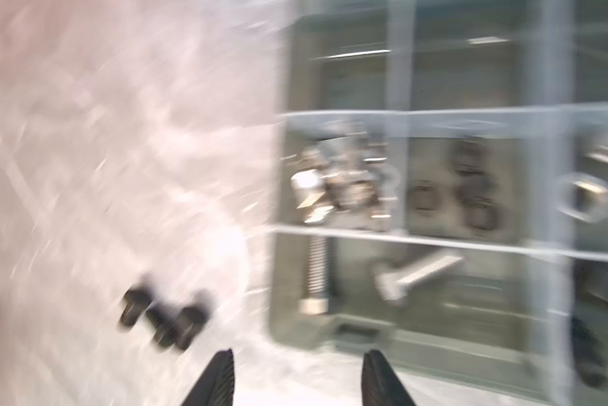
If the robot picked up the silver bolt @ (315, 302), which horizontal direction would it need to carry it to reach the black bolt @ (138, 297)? Left
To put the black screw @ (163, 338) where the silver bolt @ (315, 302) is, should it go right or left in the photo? Right
